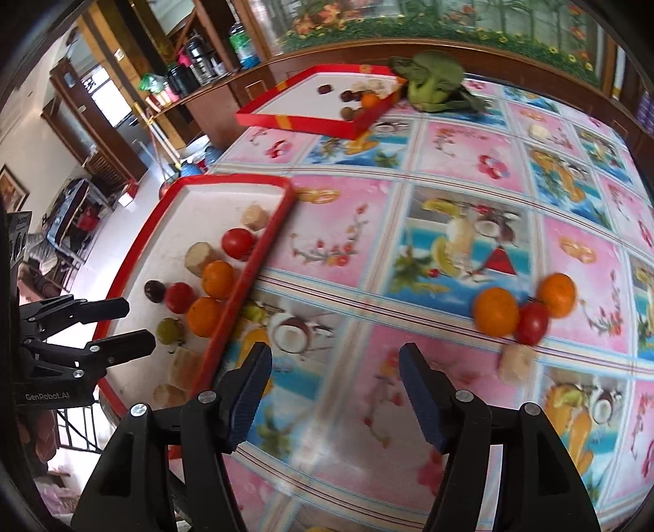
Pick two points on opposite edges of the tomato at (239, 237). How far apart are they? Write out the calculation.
Physical size ≈ 2.9 cm
Opposite edges: (230, 256), (244, 228)
Size in pixels = √((244 − 230)² + (256 − 228)²) = 31 px
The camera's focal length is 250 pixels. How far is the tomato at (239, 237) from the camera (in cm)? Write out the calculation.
Distance from the camera = focal length × physical size ÷ size in pixels = 250 × 2.9 ÷ 31 = 23.4 cm
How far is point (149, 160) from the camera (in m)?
2.539
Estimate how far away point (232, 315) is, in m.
0.196
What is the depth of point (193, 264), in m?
0.213
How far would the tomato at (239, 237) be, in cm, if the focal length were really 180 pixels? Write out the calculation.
Distance from the camera = focal length × physical size ÷ size in pixels = 180 × 2.9 ÷ 31 = 16.8 cm
